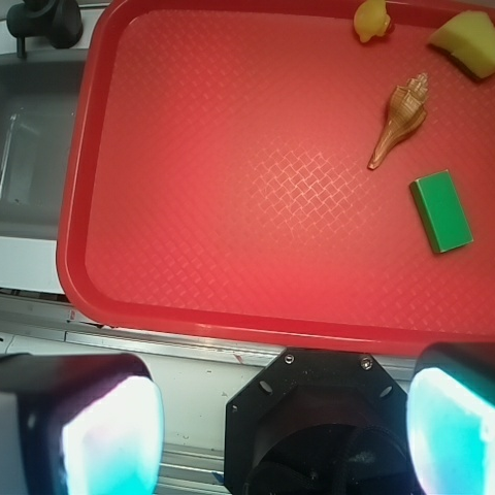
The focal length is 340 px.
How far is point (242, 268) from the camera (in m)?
0.28
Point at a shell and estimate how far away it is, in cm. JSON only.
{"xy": [403, 118], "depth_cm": 26.3}
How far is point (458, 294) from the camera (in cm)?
27.3
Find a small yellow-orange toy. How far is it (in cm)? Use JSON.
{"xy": [372, 19], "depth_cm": 27.0}
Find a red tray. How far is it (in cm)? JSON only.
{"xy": [220, 310], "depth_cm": 27.9}
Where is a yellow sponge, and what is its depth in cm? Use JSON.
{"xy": [471, 43], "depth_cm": 26.4}
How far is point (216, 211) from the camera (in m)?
0.28
